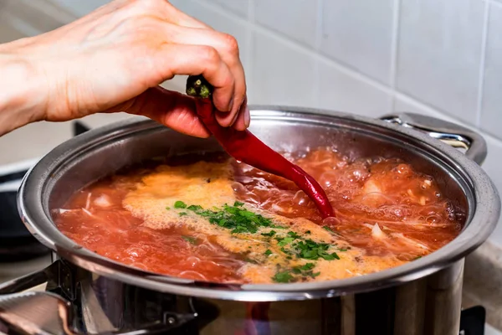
> Is the breadth of the red chili pepper @ (253, 147) smaller than 4 cm? Yes or no?
yes
> Please compute the straight-line distance between the pot handle @ (443, 133) and the red chili pepper @ (253, 147). [cm]
11.7
> The soup in pot @ (261, 219) length? [cm]
22.6
